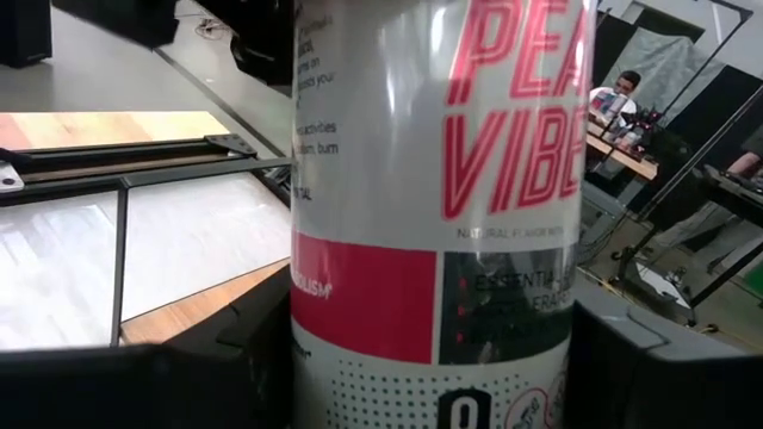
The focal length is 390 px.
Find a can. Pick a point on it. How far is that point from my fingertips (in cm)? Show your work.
Where the fingertips would meet: pixel (414, 279), depth ~ 10.9 cm
Can: pixel (441, 82), depth ~ 6.0 cm
Ahead = object depth - fingertip depth = 6.0 - 10.9 = -4.9 cm
Right of the fingertips ~ -0.1 cm
Down from the fingertips ~ -3.9 cm
Straight-line distance = sqrt(ahead**2 + right**2 + down**2) = sqrt((-4.9)**2 + (-0.1)**2 + (-3.9)**2) = 6.3 cm
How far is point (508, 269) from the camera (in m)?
0.062
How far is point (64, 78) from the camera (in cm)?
188.6
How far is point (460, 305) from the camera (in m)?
0.062
